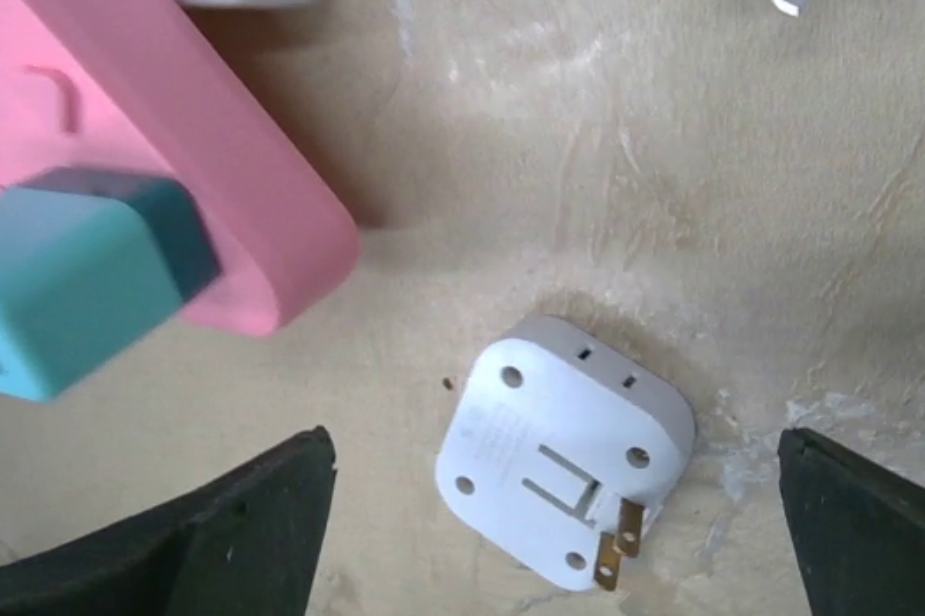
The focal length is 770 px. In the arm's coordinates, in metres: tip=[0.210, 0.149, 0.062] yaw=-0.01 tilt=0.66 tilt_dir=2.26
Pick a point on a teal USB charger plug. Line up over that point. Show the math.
Teal USB charger plug: pixel (23, 292)
Going straight down, the gripper lands at: (623, 396)
Error right in the picture ≈ -0.077 m
Error up in the picture ≈ 0.036 m
Picture right, in the arm's axes = (cos(yaw), sin(yaw)) = (cos(-0.01), sin(-0.01)) = (1.000, -0.010)
Picture up, in the arm's axes = (-sin(yaw), cos(yaw)) = (0.010, 1.000)
Move = error right × picture right + error up × picture up = -0.077 × (1.000, -0.010) + 0.036 × (0.010, 1.000) = (-0.077, 0.037) m
Goal = tip + move = (0.210, 0.149) + (-0.077, 0.037) = (0.133, 0.186) m
Distance to move = √((-0.077)² + 0.037²) = 0.085 m
Already lined up (within 0.02 m)? 0.085 ≥ 0.02, so no
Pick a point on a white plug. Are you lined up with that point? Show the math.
White plug: pixel (566, 453)
Going straight down, the gripper lands at: (623, 396)
Error right in the picture ≈ -0.014 m
Error up in the picture ≈ -0.018 m
Picture right, in the arm's axes = (cos(yaw), sin(yaw)) = (cos(-0.01), sin(-0.01)) = (1.000, -0.010)
Picture up, in the arm's axes = (-sin(yaw), cos(yaw)) = (0.010, 1.000)
Move = error right × picture right + error up × picture up = -0.014 × (1.000, -0.010) + (-0.018) × (0.010, 1.000) = (-0.014, -0.018) m
Goal = tip + move = (0.210, 0.149) + (-0.014, -0.018) = (0.196, 0.131) m
Distance to move = √((-0.014)² + (-0.018)²) = 0.023 m
Lined up (within 0.02 m)? 0.023 ≥ 0.02, so no
